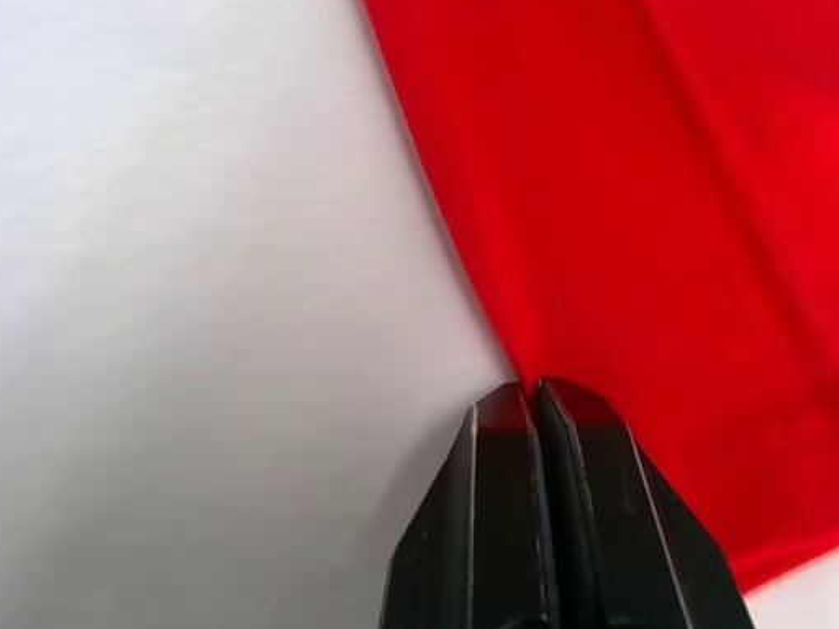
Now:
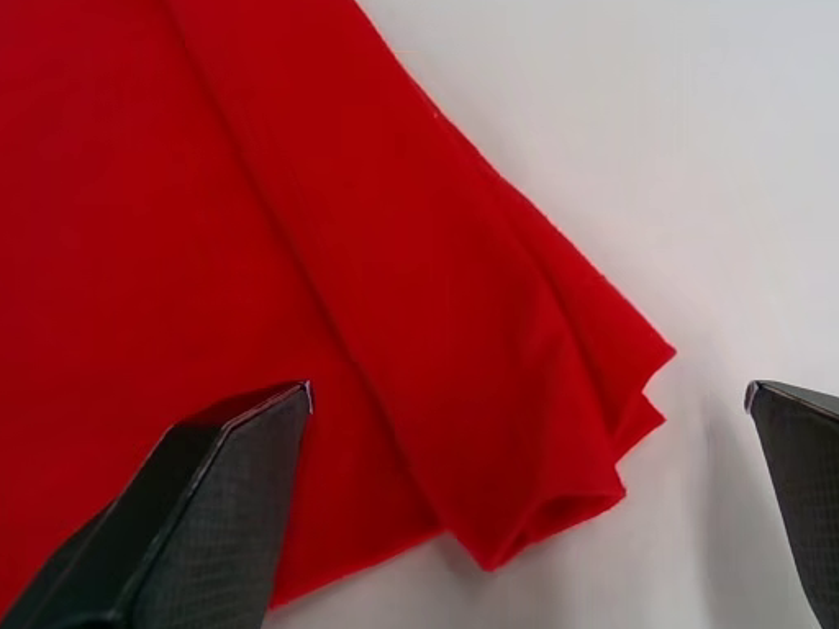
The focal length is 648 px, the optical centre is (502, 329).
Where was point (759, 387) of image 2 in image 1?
on the gripper
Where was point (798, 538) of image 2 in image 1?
on the gripper
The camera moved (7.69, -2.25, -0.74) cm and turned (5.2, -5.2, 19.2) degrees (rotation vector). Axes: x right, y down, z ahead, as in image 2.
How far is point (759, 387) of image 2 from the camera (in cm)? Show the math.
In image 1: it moves with the camera, so can't triangulate
Depth by eye ≈ 9.9 cm
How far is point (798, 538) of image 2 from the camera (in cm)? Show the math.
In image 1: it moves with the camera, so can't triangulate
Depth by eye ≈ 8.7 cm
